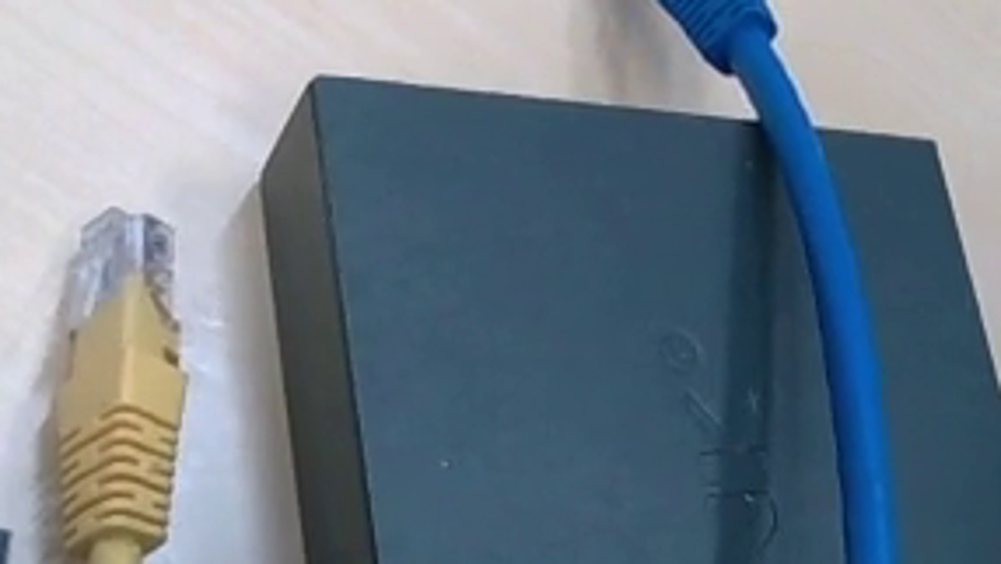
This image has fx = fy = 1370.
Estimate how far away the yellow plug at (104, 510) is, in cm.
13.8
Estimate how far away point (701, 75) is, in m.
0.219
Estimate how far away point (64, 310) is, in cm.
16.4
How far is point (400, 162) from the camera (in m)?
0.162
